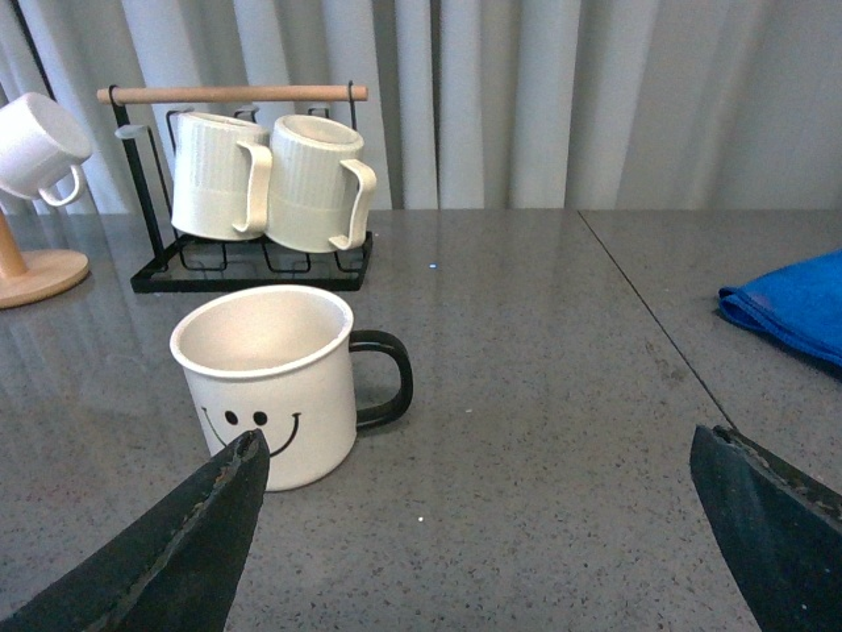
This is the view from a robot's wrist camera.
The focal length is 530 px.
Input: how wide is the cup at x=270, y=382, more than 0.2 m? True or false?
Output: False.
Input: In this picture, how far from the camera is the blue cloth at x=791, y=304? I need it in metres.
Output: 0.425 m.
Input: How far off is the cup at x=270, y=382 from the blue cloth at x=791, y=304? I need it in metres.
Output: 0.416 m.
